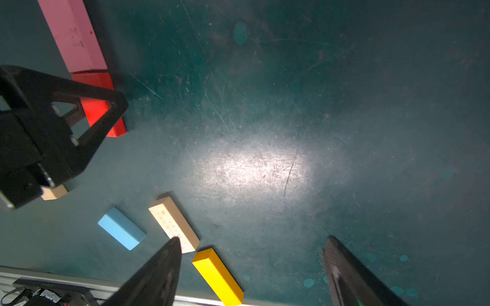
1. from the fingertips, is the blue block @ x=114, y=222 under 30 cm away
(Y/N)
Y
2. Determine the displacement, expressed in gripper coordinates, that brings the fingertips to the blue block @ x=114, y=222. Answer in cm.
left 18.4; down 10.0; forward 10.6
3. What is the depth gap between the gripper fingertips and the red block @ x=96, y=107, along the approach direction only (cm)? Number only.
9.6
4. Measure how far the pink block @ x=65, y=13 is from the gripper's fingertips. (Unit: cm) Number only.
22.4
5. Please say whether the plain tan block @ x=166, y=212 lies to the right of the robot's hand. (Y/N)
N
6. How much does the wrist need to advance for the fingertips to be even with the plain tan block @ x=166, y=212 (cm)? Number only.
9.4
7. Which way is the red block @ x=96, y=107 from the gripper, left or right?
left
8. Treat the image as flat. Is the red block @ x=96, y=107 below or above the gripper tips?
above
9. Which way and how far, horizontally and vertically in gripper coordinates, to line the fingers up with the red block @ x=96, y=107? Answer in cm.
left 14.2; up 5.0
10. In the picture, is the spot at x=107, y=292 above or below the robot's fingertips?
below
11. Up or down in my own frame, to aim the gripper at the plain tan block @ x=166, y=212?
down
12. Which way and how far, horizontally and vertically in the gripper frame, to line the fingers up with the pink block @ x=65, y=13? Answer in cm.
left 15.3; up 12.0
